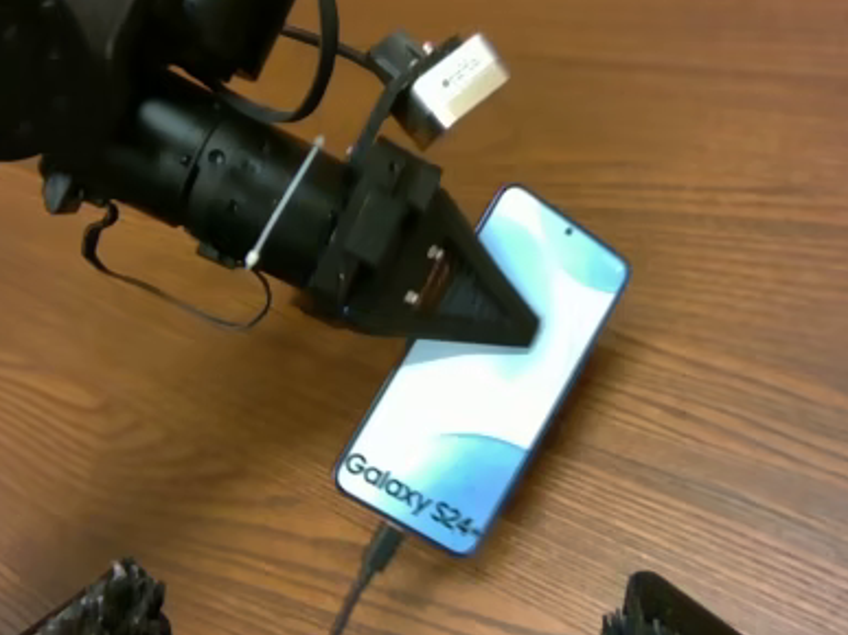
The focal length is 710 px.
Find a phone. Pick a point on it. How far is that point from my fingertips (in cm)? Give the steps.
Where the fingertips would meet: at (397, 606), depth ~ 9.5 cm
Phone: at (437, 456), depth ~ 31.1 cm
Ahead = object depth - fingertip depth = 31.1 - 9.5 = 21.6 cm
Right of the fingertips ~ 1.7 cm
Down from the fingertips ~ 1.4 cm
Distance = sqrt(ahead**2 + right**2 + down**2) = sqrt(21.6**2 + 1.7**2 + 1.4**2) = 21.7 cm
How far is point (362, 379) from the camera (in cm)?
44.2
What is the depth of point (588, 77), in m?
0.512
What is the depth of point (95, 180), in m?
0.267
